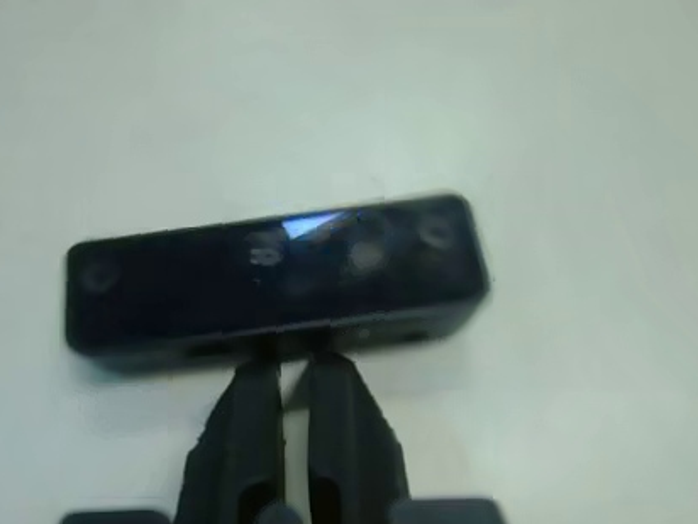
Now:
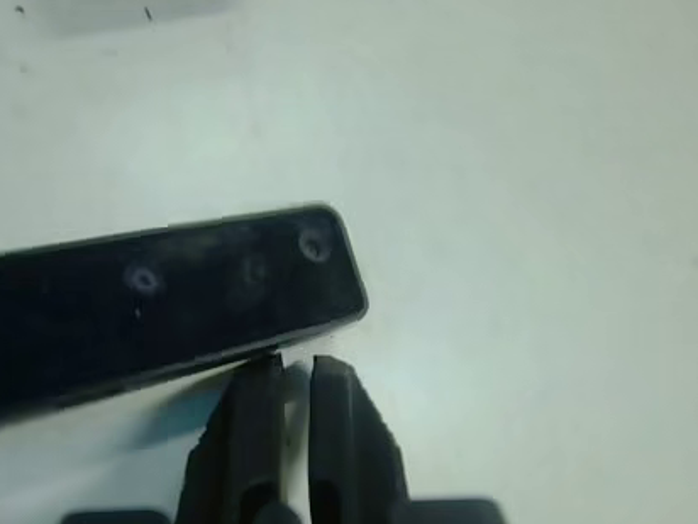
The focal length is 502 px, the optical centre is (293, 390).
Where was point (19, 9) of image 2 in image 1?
out of view
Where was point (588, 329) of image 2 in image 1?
out of view
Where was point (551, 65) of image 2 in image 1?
out of view
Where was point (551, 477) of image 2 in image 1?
[697, 174]
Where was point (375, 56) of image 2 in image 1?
out of view
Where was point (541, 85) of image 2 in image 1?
out of view
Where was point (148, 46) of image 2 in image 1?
out of view
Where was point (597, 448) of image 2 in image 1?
out of view
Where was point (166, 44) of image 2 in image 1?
out of view
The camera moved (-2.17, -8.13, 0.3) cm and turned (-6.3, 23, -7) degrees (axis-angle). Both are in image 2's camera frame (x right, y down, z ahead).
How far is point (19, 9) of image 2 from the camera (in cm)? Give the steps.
Same point in image 1: out of view, so can't triangulate
Depth ≈ 10.8 cm
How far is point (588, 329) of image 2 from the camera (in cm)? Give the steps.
Same point in image 1: out of view, so can't triangulate
Depth ≈ 15.2 cm
